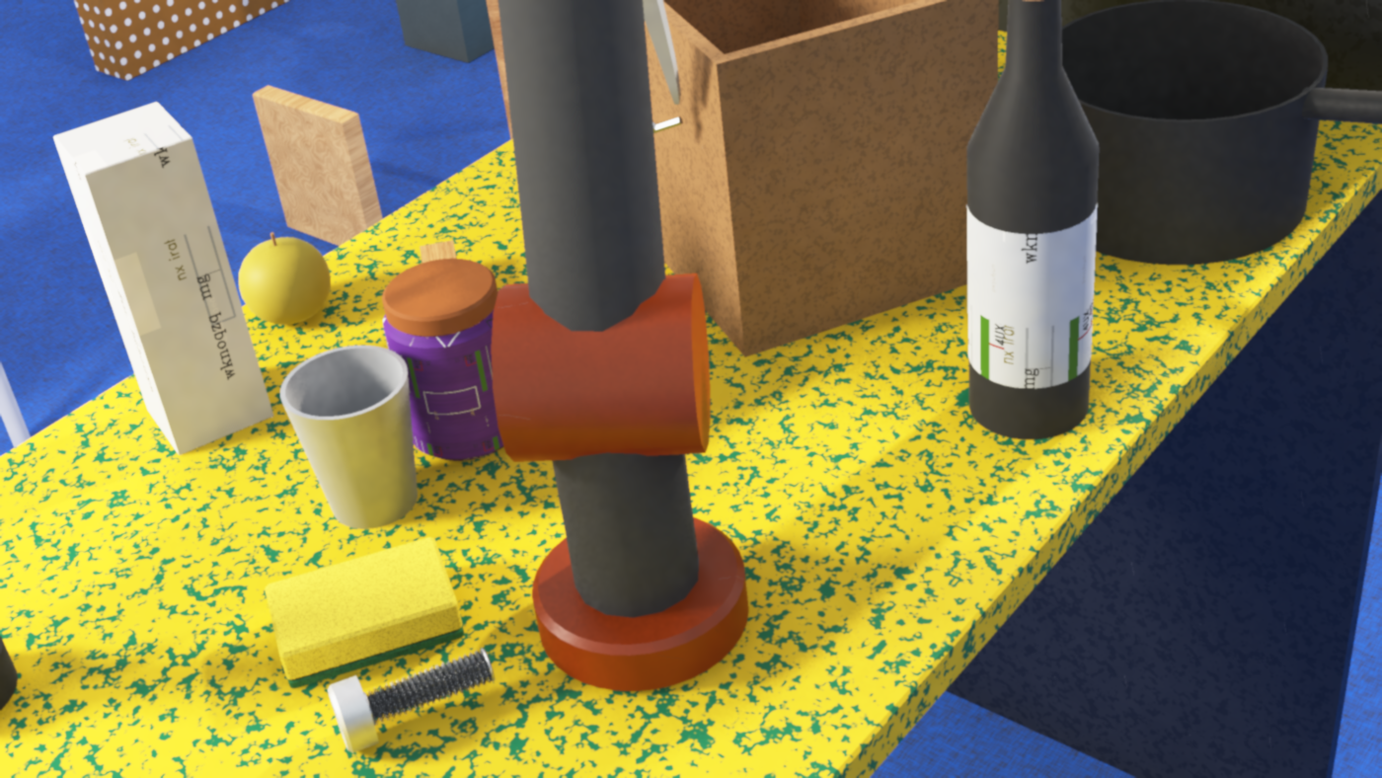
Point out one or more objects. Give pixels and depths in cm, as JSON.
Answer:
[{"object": "pot", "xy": [1201, 164], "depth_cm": 120.1}, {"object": "jar", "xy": [446, 354], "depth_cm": 109.2}]

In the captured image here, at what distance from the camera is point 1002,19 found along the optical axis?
5.202 feet

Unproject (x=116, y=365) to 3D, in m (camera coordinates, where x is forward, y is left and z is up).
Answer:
(2.926, 0.953, 0.039)

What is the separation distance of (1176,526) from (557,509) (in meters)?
0.88

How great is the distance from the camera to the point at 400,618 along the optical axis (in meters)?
0.99

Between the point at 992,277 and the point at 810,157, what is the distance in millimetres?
165

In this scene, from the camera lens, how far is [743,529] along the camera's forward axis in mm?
1064

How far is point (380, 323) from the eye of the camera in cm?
129.4

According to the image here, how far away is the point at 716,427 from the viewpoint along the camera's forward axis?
1.15m

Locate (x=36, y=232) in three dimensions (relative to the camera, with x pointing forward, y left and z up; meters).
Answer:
(3.336, 1.240, 0.296)

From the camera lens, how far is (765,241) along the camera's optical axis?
3.834 feet

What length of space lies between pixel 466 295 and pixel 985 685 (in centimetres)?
117.9

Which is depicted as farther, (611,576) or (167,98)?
(167,98)

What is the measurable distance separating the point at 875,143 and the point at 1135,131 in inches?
7.31

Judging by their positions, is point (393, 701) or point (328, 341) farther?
point (328, 341)

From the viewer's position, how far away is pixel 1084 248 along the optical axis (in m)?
1.04

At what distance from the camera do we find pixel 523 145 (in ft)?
2.79

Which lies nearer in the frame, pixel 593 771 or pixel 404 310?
pixel 593 771
